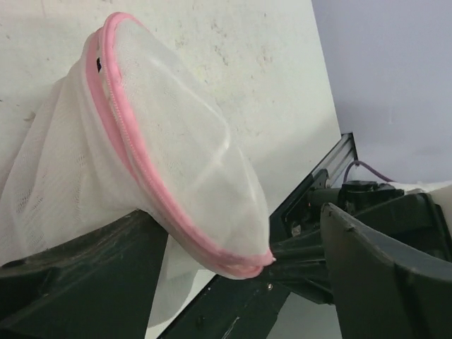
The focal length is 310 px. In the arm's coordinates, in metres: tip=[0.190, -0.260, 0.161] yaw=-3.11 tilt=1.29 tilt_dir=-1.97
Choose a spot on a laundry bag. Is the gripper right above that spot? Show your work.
Laundry bag: at (130, 148)
Going straight down, the gripper lands at: (83, 213)
Offset right in the image ≈ -0.055 m, after correcting for the viewing angle (in raw pixels, the point is right of the landing spot)
Offset up in the image ≈ 0.020 m
Image right, in the arm's axes = (cos(yaw), sin(yaw)) = (cos(-3.11), sin(-3.11)) = (-1.000, -0.032)
Image up, in the arm's axes = (-sin(yaw), cos(yaw)) = (0.032, -1.000)
Move = offset right × image right + offset up × image up = -0.055 × (-1.000, -0.032) + 0.020 × (0.032, -1.000) = (0.056, -0.018) m
Target = tip + move = (0.190, -0.260) + (0.056, -0.018) = (0.246, -0.278) m
Length of the move = √(0.056² + (-0.018)²) = 0.059 m
Lined up (within 0.02 m)? 0.059 ≥ 0.02, so no
